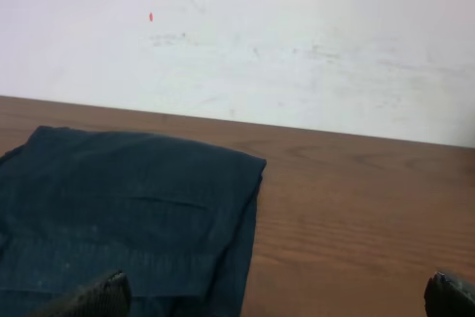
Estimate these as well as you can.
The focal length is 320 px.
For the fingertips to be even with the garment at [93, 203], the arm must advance 18 cm.
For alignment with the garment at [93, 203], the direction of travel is left.
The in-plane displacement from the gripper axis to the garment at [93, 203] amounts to 17 cm to the left and 8 cm down.
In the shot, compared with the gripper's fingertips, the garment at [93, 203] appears higher.
